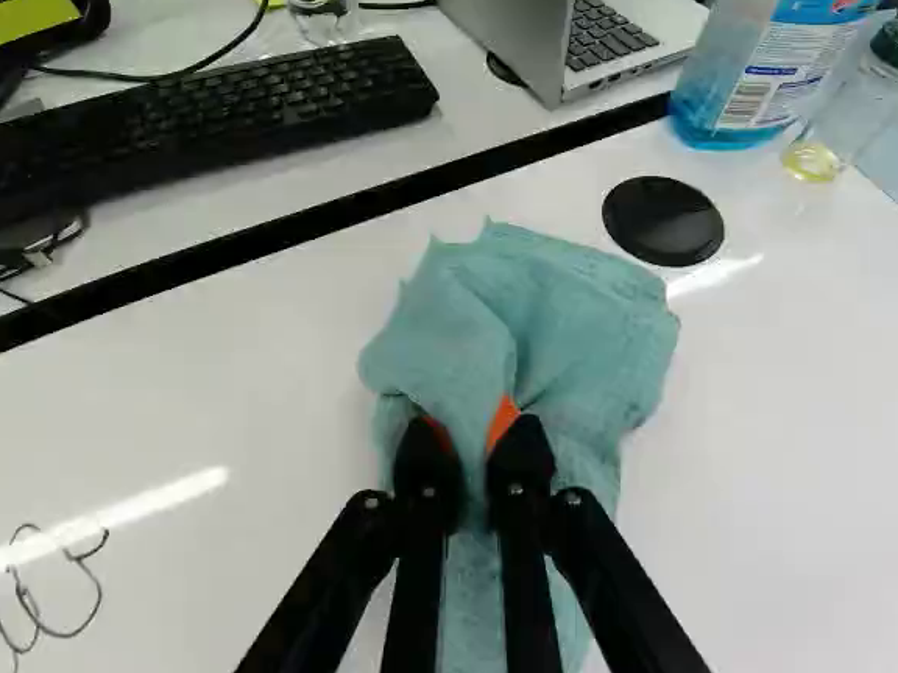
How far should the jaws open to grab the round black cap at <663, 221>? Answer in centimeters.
9.1 cm
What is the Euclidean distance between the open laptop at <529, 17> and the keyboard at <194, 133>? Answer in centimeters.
27.7 cm
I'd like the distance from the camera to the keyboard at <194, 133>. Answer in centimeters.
28.1 cm
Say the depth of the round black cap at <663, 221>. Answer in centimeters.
28.4 cm
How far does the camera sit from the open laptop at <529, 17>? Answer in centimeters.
29.5 cm
